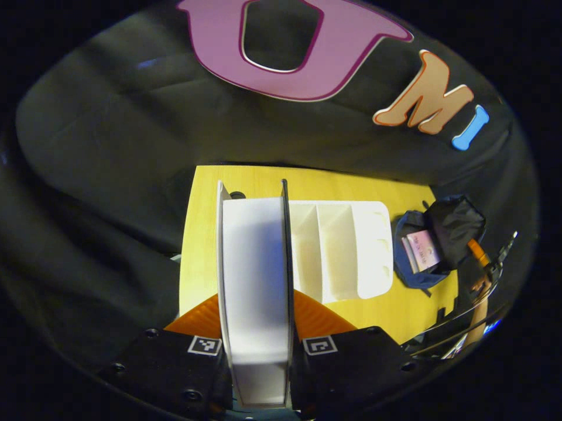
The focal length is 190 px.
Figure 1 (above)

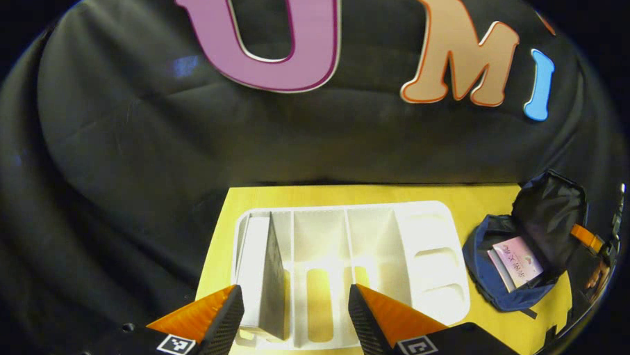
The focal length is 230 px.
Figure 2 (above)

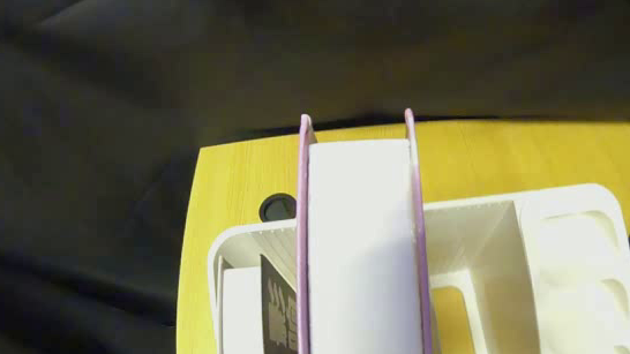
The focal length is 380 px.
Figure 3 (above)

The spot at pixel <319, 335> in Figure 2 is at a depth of 0.302 m.
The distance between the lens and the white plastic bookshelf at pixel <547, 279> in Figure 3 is 0.239 m.
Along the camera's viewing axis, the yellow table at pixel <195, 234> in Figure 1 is 0.435 m out.
